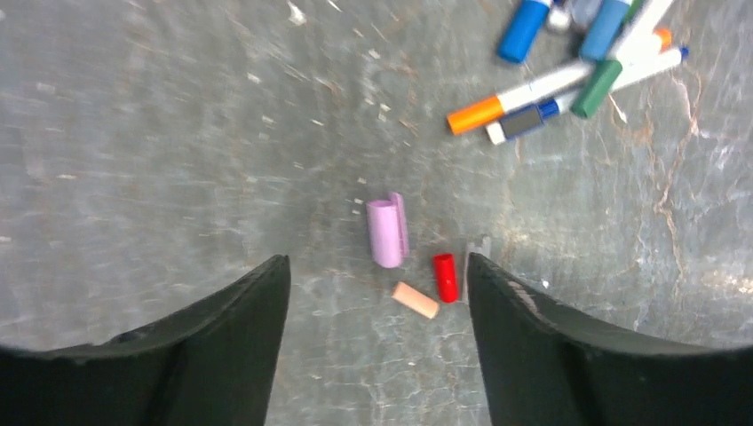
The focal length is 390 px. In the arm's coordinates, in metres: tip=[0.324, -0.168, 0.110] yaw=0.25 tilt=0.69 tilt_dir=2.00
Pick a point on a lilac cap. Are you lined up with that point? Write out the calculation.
Lilac cap: pixel (385, 210)
Spot straight below the gripper: (399, 216)
Gap right in the image ≈ -0.008 m
Gap up in the image ≈ 0.004 m
Image right, in the arm's axes = (cos(yaw), sin(yaw)) = (cos(0.25), sin(0.25)) = (0.969, 0.247)
Image up, in the arm's axes = (-sin(yaw), cos(yaw)) = (-0.247, 0.969)
Move = gap right · image right + gap up · image up = -0.008 · (0.969, 0.247) + 0.004 · (-0.247, 0.969) = (-0.009, 0.002) m
Target = tip + move = (0.324, -0.168) + (-0.009, 0.002) = (0.315, -0.166) m
Length of the move = √((-0.009)² + 0.002²) = 0.009 m
Lined up (within 0.02 m)? 0.009 < 0.02, so yes
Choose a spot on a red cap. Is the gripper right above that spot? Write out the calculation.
Red cap: pixel (443, 259)
Spot straight below the gripper: (399, 216)
Gap right in the image ≈ 0.027 m
Gap up in the image ≈ -0.029 m
Image right, in the arm's axes = (cos(yaw), sin(yaw)) = (cos(0.25), sin(0.25)) = (0.969, 0.247)
Image up, in the arm's axes = (-sin(yaw), cos(yaw)) = (-0.247, 0.969)
Move = gap right · image right + gap up · image up = 0.027 · (0.969, 0.247) + (-0.029) · (-0.247, 0.969) = (0.033, -0.021) m
Target = tip + move = (0.324, -0.168) + (0.033, -0.021) = (0.357, -0.189) m
Length of the move = √(0.033² + (-0.021)²) = 0.039 m
Lined up (within 0.02 m)? 0.039 ≥ 0.02, so no
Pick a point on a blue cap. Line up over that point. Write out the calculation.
Blue cap: pixel (529, 18)
Spot straight below the gripper: (399, 216)
Gap right in the image ≈ 0.068 m
Gap up in the image ≈ 0.109 m
Image right, in the arm's axes = (cos(yaw), sin(yaw)) = (cos(0.25), sin(0.25)) = (0.969, 0.247)
Image up, in the arm's axes = (-sin(yaw), cos(yaw)) = (-0.247, 0.969)
Move = gap right · image right + gap up · image up = 0.068 · (0.969, 0.247) + 0.109 · (-0.247, 0.969) = (0.039, 0.122) m
Target = tip + move = (0.324, -0.168) + (0.039, 0.122) = (0.363, -0.046) m
Length of the move = √(0.039² + 0.122²) = 0.128 m
Lined up before moving (within 0.02 m)? 0.128 ≥ 0.02, so no
